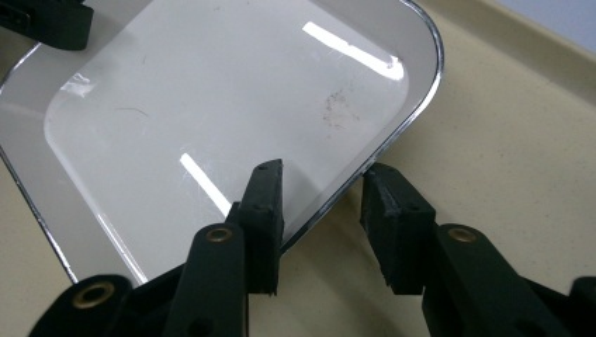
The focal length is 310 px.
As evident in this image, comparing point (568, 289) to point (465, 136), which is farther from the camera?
point (465, 136)

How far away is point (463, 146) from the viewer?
0.384ft

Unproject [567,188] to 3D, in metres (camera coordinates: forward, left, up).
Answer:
(0.107, -0.095, -0.007)

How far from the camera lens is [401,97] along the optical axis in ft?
0.35

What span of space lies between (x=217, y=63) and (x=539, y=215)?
13.7cm

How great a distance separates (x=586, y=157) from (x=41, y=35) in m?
0.22

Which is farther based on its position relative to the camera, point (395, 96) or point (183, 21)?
point (183, 21)

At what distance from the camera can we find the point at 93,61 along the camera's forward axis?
6.00 inches

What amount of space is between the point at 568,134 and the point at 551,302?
0.08 m

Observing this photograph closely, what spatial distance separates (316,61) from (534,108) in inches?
3.42

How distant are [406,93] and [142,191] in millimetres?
112

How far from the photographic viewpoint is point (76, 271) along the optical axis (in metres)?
0.10

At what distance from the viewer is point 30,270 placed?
12.4 centimetres

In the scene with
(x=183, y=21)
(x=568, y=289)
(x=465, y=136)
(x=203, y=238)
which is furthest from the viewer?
(x=183, y=21)

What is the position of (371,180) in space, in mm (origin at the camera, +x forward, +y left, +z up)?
(85, -21, -3)

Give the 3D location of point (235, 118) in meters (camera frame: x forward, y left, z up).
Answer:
(0.119, 0.024, 0.019)

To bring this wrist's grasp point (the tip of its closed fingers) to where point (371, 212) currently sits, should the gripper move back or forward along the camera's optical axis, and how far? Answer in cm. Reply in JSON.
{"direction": "back", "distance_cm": 2.8}

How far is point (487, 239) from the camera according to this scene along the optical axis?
0.07 meters

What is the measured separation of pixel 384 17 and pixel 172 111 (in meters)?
0.09

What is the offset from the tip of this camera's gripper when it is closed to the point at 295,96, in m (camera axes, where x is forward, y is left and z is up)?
(0.004, 0.009, 0.034)

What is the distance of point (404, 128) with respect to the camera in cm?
10.2

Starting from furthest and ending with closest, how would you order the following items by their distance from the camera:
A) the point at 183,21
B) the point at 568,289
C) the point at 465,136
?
the point at 183,21 > the point at 465,136 > the point at 568,289

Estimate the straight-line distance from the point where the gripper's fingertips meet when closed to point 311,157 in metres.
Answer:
0.01

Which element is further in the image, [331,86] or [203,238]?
[331,86]

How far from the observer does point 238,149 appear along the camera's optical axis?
0.11 meters

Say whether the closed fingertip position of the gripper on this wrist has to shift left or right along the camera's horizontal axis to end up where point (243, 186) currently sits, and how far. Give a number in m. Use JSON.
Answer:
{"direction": "left", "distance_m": 0.027}

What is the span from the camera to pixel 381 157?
102 mm
